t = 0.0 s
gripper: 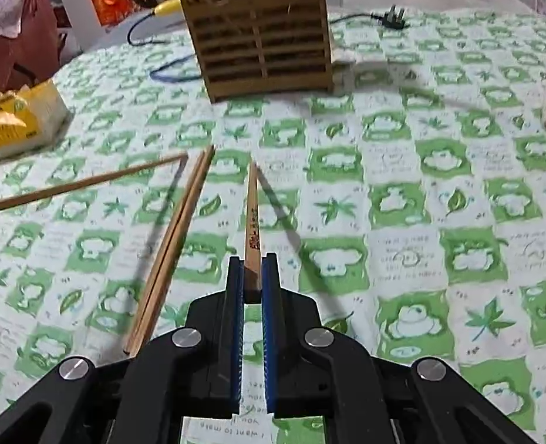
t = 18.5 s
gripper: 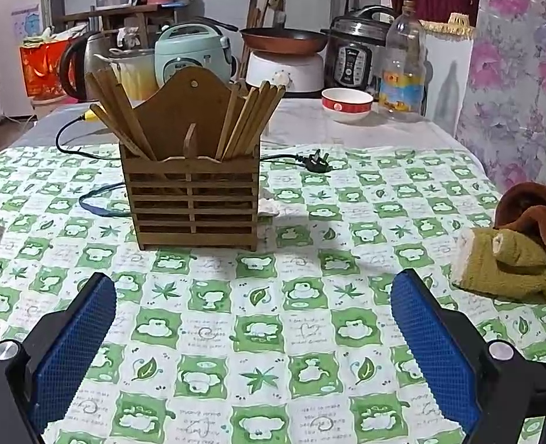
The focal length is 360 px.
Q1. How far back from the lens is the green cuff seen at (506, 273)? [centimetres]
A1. About 33.8 centimetres.

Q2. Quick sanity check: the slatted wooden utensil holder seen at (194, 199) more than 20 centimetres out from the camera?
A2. yes

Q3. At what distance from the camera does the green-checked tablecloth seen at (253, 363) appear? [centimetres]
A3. 29.6 centimetres or so.

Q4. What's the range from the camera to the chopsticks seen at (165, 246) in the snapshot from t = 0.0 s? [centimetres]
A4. It's roughly 25.2 centimetres from the lens.

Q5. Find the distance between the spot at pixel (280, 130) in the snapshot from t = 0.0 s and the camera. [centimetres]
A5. 33.2 centimetres from the camera.

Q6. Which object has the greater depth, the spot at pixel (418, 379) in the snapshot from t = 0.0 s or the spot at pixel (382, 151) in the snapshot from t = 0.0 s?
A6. I'd go with the spot at pixel (382, 151) in the snapshot from t = 0.0 s.

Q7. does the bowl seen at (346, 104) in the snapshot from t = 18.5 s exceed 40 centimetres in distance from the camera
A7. yes

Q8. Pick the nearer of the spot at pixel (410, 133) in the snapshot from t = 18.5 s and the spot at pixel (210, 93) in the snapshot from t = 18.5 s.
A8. The spot at pixel (210, 93) in the snapshot from t = 18.5 s sits closer.

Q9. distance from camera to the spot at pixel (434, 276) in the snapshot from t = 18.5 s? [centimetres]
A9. It's about 38.3 centimetres away.

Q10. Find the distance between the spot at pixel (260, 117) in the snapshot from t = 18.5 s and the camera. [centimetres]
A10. I'd estimate 30.9 centimetres.

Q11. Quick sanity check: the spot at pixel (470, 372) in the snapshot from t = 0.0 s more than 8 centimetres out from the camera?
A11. yes

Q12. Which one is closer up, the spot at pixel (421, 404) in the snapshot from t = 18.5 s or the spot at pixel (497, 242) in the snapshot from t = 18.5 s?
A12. Closer: the spot at pixel (421, 404) in the snapshot from t = 18.5 s

